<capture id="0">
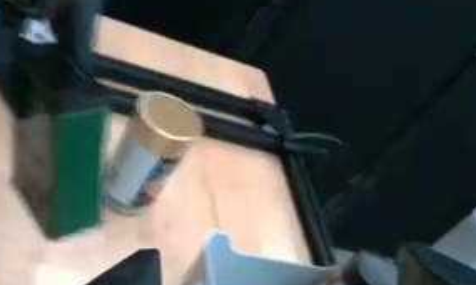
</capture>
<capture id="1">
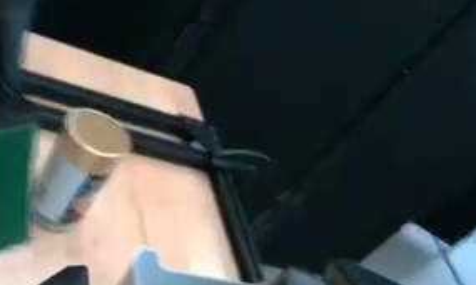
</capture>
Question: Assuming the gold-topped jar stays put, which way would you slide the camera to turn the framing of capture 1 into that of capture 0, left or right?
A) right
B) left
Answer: B

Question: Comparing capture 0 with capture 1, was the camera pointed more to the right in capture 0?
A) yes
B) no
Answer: B

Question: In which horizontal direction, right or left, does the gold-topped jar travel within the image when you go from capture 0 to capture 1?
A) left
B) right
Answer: A

